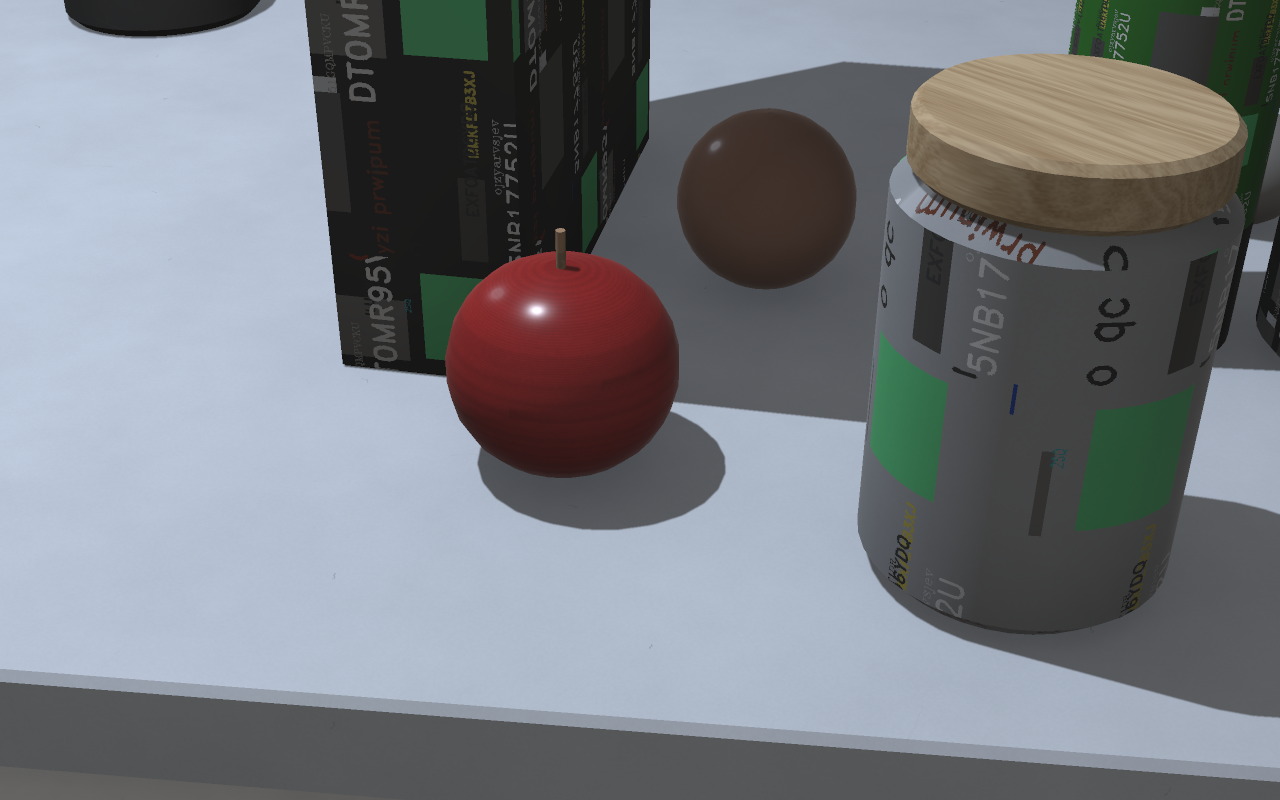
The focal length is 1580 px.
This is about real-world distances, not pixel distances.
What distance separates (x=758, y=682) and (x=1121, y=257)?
0.119 metres

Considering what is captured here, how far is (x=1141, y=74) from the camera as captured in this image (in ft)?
1.131

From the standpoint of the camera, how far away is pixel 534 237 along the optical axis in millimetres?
448

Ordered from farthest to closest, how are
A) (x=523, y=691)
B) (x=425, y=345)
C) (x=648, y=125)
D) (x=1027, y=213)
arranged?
(x=648, y=125)
(x=425, y=345)
(x=523, y=691)
(x=1027, y=213)

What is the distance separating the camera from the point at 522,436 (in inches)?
15.31

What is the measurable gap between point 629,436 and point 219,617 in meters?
0.107

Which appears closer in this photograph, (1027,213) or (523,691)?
(1027,213)

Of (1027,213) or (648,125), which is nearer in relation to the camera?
(1027,213)

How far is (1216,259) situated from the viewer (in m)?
0.316

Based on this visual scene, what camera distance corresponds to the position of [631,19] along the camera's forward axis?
0.556 metres

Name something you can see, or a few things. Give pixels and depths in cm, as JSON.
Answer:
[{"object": "ball", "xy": [766, 198], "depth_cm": 47.2}]

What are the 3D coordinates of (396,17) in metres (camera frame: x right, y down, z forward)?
(-0.063, -0.098, 0.406)

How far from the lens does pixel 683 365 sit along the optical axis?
46.7 cm

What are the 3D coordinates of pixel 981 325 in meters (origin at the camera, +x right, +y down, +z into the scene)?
(0.070, -0.015, 0.321)

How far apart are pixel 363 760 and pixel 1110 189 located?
19.9cm

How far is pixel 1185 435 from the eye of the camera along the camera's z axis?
34.1 cm

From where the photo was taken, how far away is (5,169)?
23.19 inches

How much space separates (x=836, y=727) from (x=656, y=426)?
0.100 m
